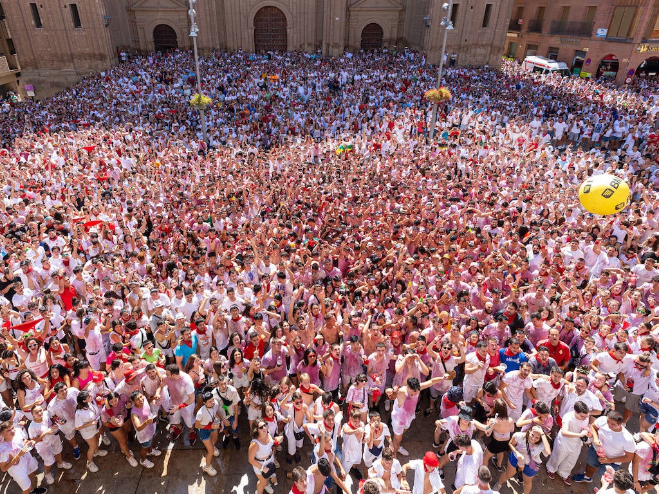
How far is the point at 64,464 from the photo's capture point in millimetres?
5936

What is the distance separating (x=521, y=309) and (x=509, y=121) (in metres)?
15.5

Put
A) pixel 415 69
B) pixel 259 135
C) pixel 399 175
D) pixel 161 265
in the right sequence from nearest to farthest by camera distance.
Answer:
pixel 161 265 < pixel 399 175 < pixel 259 135 < pixel 415 69

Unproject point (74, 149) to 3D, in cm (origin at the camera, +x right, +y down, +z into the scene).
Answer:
(-973, -371, 1618)

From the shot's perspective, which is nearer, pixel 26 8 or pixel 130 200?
pixel 130 200

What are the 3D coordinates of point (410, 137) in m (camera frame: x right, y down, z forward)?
(3.53, -4.82, 19.62)

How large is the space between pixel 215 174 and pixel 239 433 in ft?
31.3

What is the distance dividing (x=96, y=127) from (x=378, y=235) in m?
15.7

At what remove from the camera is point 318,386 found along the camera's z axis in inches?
259

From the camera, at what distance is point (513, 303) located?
297 inches

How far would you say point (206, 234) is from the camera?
10095mm

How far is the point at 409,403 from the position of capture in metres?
5.95

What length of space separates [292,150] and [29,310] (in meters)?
11.4

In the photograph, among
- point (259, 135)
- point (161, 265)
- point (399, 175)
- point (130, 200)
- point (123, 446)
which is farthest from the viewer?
point (259, 135)

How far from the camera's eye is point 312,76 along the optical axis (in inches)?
1045

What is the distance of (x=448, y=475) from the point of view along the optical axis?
6285mm

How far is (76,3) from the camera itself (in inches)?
1150

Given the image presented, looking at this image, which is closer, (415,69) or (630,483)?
(630,483)

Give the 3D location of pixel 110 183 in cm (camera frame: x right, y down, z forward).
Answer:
(-694, -200, 1349)

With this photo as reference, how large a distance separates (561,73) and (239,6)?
25445mm

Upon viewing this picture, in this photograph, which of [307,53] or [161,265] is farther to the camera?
[307,53]

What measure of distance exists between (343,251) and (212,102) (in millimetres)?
17003

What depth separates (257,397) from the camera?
587cm
